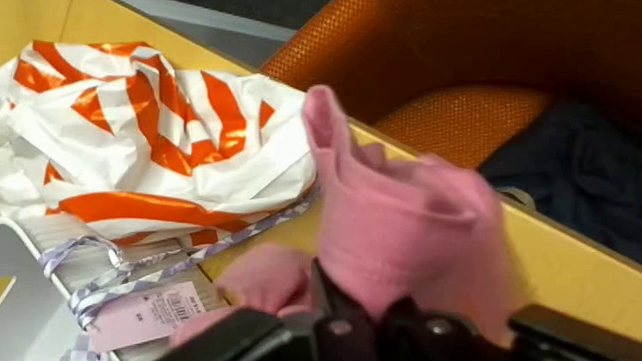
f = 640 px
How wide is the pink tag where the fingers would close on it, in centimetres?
3.4
